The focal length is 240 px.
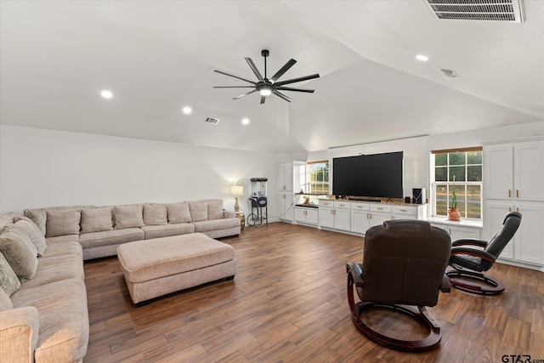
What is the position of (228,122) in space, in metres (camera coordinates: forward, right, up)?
(5.91, -1.07, 1.44)

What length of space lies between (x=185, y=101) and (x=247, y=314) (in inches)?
160

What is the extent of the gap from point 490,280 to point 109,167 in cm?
711

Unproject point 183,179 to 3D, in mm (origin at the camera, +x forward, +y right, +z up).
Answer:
(6367, -2346, 45)

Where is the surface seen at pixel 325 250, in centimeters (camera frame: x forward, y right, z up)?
(489, 110, -140)

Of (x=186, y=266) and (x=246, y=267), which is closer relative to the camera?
(x=186, y=266)

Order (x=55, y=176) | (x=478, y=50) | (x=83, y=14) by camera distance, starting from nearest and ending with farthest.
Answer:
1. (x=478, y=50)
2. (x=83, y=14)
3. (x=55, y=176)

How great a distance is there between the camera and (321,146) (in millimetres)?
7320

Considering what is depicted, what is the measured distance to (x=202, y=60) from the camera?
12.5 ft

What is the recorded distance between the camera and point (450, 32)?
198 centimetres

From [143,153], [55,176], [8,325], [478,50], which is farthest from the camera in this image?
[143,153]

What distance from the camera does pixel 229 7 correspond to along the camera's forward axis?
2654 millimetres

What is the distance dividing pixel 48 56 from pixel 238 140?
412cm

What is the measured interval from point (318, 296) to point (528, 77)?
3.35m

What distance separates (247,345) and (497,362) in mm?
1969

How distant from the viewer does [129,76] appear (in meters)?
3.91

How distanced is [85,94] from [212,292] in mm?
3941

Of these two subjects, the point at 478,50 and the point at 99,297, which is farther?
the point at 99,297

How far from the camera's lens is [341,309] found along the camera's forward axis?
2.64m

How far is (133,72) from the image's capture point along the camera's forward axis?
385 centimetres

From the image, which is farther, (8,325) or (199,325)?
(199,325)

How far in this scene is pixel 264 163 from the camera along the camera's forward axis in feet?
26.3

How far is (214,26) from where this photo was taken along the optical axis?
297cm
